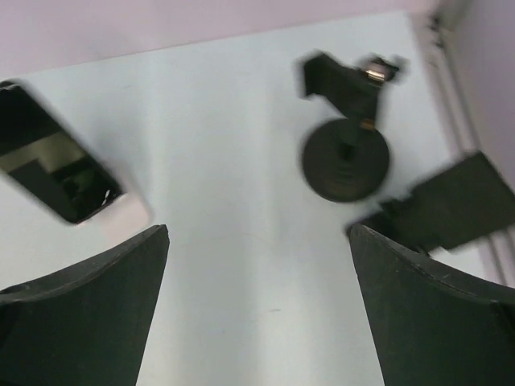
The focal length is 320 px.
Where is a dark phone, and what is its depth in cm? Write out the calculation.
Position in the image: (40, 156)
Opposite edges: (17, 181), (67, 132)
Size in the image = √((67 - 17)² + (181 - 132)²) = 70 px
True size ≈ 7.1 cm
Depth = focal length × true size / size in the image = 320 × 7.1 / 70 = 32.5 cm
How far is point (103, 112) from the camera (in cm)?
46.0
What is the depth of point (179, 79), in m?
0.463
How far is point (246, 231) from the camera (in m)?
0.387
